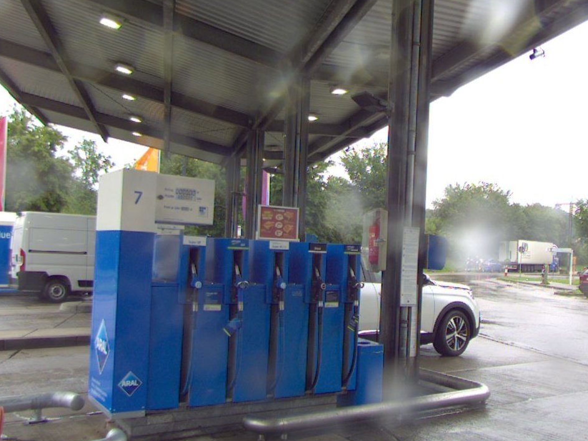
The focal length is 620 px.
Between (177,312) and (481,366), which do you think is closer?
(177,312)

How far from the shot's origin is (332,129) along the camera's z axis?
1956 centimetres

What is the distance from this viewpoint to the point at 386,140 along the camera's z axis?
6.46 meters

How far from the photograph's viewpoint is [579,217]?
77813mm

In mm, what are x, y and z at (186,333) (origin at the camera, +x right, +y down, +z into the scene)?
(-831, 844, 4737)

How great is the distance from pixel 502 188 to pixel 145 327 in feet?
262

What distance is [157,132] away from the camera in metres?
22.2

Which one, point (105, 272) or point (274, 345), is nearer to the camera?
point (105, 272)

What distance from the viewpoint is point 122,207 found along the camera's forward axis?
4.57 metres

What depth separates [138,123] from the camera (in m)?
21.8

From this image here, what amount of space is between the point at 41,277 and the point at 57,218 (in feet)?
5.37

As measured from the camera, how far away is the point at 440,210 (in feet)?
253

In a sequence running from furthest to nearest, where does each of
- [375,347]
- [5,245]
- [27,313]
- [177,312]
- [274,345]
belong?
[5,245], [27,313], [375,347], [274,345], [177,312]

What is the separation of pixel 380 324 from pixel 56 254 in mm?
13229

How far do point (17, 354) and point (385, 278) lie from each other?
5.22 metres

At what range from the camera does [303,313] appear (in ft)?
18.2

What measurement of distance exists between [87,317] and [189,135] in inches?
727

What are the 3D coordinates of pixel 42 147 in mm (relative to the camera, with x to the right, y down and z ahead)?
(-16649, -4619, 41082)

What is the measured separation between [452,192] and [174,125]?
60.2 metres

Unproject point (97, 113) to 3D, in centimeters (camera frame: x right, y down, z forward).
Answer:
(-667, -348, 2111)

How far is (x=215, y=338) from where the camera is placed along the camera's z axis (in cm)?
499

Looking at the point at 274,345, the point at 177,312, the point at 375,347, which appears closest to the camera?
the point at 177,312

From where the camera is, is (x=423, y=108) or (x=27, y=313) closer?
(x=423, y=108)
